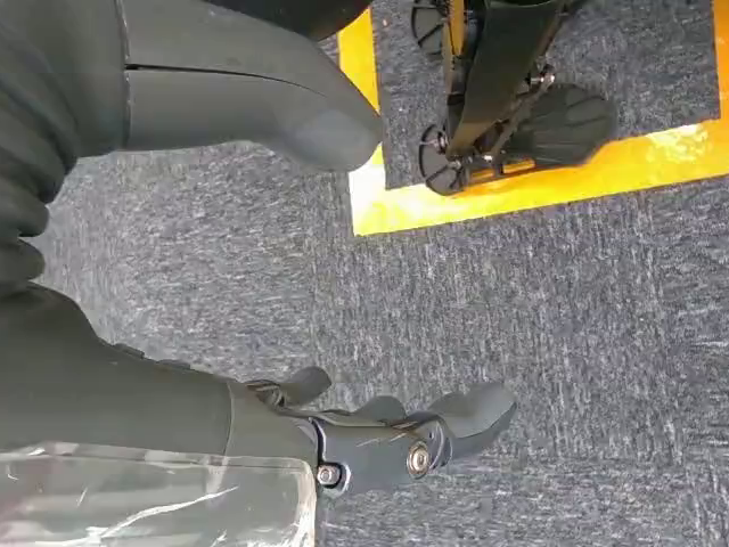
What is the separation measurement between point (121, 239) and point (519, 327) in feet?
2.791

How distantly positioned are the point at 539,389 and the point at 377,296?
26.0 cm

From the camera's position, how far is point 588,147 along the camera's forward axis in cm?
56.9

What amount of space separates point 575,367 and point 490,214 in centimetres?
21.9

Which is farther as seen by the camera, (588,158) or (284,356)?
(284,356)

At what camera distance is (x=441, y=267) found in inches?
26.83

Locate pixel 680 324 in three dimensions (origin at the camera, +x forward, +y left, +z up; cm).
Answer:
(53.1, -35.1, -5.6)

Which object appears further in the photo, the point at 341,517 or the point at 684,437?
the point at 341,517

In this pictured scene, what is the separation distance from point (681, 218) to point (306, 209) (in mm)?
525

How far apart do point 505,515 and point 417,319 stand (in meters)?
0.282

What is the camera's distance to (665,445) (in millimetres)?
538

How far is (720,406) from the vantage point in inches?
20.15

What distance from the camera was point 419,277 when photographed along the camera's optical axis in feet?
2.292

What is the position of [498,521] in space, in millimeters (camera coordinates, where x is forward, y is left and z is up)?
(636, -176, -326)

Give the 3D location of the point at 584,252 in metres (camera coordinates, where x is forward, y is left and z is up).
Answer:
(0.583, -0.266, 0.025)

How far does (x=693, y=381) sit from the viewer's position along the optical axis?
524mm

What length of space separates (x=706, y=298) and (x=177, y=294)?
2.831 ft

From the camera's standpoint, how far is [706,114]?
0.519 meters

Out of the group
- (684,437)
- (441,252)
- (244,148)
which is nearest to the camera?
(684,437)

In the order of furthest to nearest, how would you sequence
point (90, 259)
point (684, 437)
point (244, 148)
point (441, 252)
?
point (90, 259), point (244, 148), point (441, 252), point (684, 437)

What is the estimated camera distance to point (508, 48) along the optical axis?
1.097 feet

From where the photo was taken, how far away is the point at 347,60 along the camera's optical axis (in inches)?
30.17

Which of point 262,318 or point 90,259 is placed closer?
point 262,318
